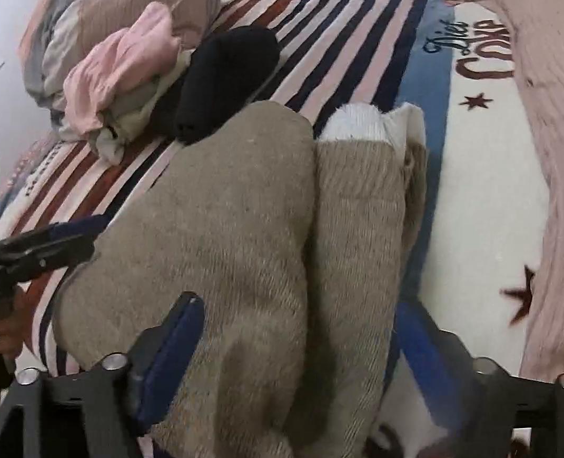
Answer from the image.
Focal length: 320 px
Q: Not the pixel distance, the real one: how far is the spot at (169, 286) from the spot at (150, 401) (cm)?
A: 10 cm
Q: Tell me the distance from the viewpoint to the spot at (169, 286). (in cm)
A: 17 cm
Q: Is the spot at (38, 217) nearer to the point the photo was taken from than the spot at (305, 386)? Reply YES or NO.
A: NO
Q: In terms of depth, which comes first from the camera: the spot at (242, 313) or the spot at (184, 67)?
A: the spot at (242, 313)
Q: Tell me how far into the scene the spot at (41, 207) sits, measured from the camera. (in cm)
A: 57 cm
